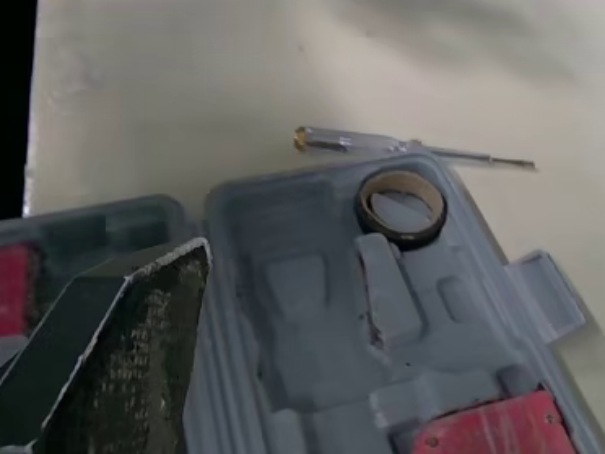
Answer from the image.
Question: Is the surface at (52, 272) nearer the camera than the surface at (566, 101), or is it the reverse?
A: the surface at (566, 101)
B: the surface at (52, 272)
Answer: B

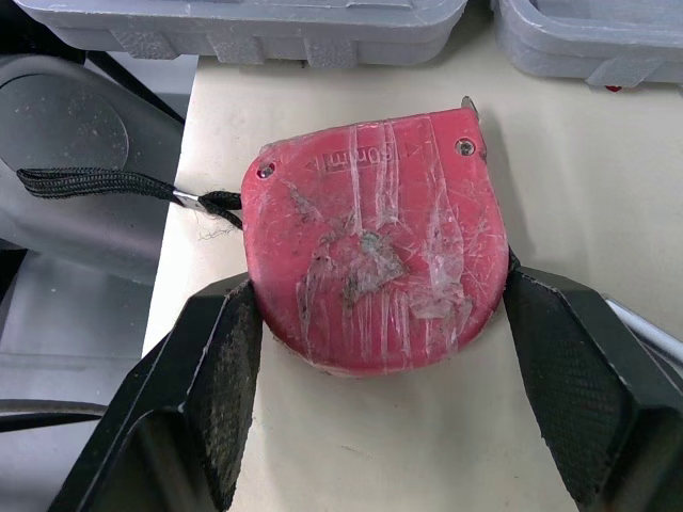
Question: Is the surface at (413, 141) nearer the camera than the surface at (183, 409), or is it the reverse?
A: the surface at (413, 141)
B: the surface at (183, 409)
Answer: B

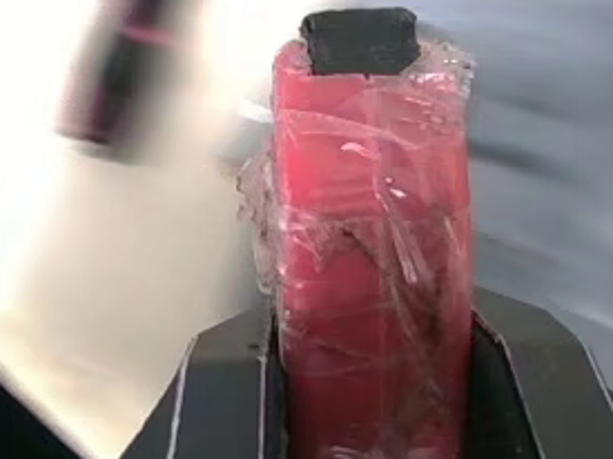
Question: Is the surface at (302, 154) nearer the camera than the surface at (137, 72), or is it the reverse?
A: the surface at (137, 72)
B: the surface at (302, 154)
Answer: B

